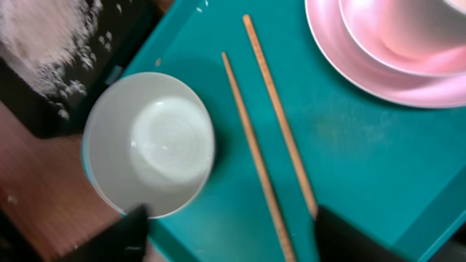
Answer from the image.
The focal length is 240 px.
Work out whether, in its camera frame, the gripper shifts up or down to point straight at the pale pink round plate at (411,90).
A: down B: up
B
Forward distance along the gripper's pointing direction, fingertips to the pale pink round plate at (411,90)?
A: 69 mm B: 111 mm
B
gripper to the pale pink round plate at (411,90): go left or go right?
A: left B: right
B
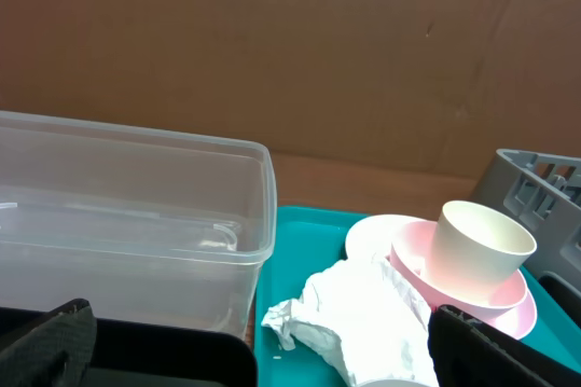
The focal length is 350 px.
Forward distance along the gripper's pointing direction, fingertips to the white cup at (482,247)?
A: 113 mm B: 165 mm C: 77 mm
B
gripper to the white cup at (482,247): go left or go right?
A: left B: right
B
